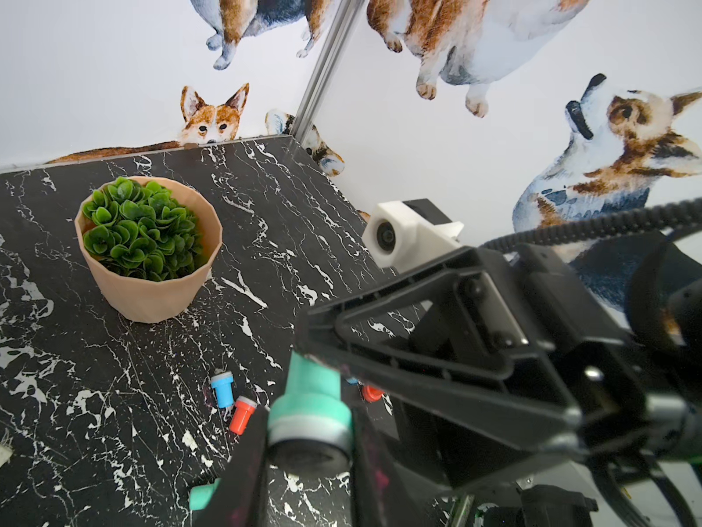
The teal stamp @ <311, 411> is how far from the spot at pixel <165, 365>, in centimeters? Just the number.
33.8
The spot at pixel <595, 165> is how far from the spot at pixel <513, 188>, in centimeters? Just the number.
10.7
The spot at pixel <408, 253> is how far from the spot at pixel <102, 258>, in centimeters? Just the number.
28.1
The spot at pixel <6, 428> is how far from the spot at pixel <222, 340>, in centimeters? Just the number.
20.9
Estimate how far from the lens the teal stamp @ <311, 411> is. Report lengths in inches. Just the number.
3.1
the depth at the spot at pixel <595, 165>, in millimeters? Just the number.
486
